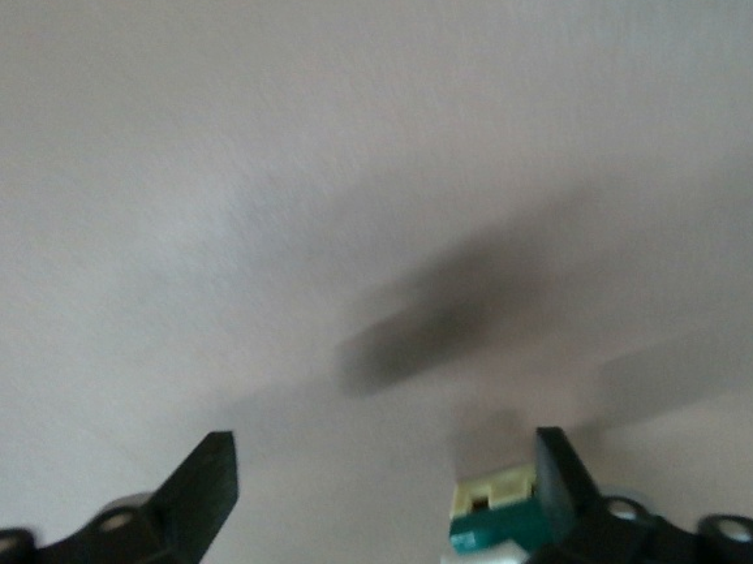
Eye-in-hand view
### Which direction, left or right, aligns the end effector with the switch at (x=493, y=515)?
Right, as far as I can tell.

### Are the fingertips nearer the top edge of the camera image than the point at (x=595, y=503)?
Yes.

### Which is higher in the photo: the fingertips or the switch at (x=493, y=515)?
In the photo, the fingertips appear higher than the switch at (x=493, y=515).

